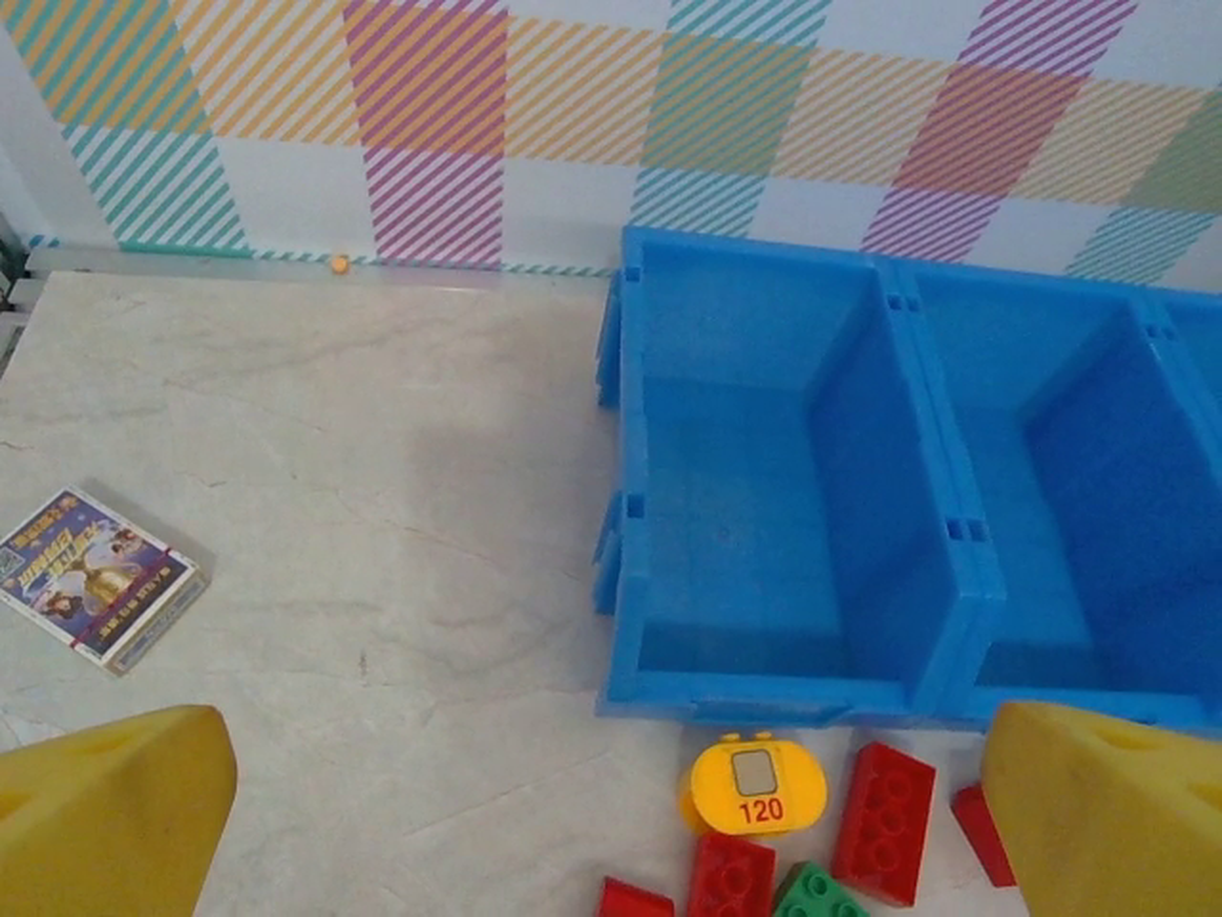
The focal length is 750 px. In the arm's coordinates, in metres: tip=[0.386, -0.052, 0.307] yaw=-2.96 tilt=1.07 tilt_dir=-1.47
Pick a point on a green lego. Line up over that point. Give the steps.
Green lego: pixel (808, 879)
Going straight down, the gripper lands at: (507, 914)
Error right in the image ≈ 0.130 m
Error up in the image ≈ 0.012 m
Image right, in the arm's axes = (cos(yaw), sin(yaw)) = (cos(-2.96), sin(-2.96)) = (-0.984, -0.181)
Image up, in the arm's axes = (-sin(yaw), cos(yaw)) = (0.181, -0.984)
Move = error right · image right + error up · image up = 0.130 · (-0.984, -0.181) + 0.012 · (0.181, -0.984) = (-0.126, -0.035) m
Goal = tip + move = (0.386, -0.052) + (-0.126, -0.035) = (0.260, -0.087) m
Distance to move = √((-0.126)² + (-0.035)²) = 0.131 m
Lined up before moving (within 0.02 m)? 0.131 ≥ 0.02, so no
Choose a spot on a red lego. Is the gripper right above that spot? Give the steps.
Red lego: pixel (881, 841)
Going straight down, the gripper lands at: (507, 914)
Error right in the image ≈ 0.166 m
Error up in the image ≈ 0.027 m
Image right, in the arm's axes = (cos(yaw), sin(yaw)) = (cos(-2.96), sin(-2.96)) = (-0.984, -0.181)
Image up, in the arm's axes = (-sin(yaw), cos(yaw)) = (0.181, -0.984)
Move = error right · image right + error up · image up = 0.166 · (-0.984, -0.181) + 0.027 · (0.181, -0.984) = (-0.158, -0.057) m
Goal = tip + move = (0.386, -0.052) + (-0.158, -0.057) = (0.228, -0.109) m
Distance to move = √((-0.158)² + (-0.057)²) = 0.168 m
Lined up (within 0.02 m)? 0.168 ≥ 0.02, so no
